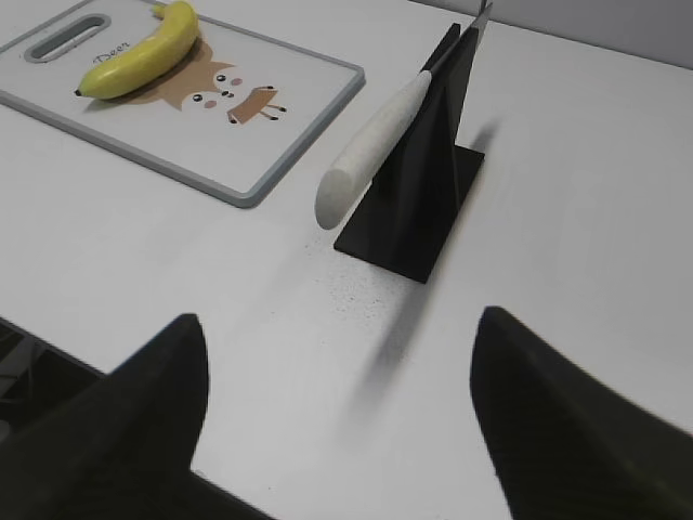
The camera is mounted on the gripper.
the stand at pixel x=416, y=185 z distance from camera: 39 cm.
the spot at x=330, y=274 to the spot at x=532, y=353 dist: 31 cm.
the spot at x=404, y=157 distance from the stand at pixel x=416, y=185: 6 cm.
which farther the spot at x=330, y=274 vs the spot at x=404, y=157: The spot at x=330, y=274.
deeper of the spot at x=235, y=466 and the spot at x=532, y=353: The spot at x=235, y=466.
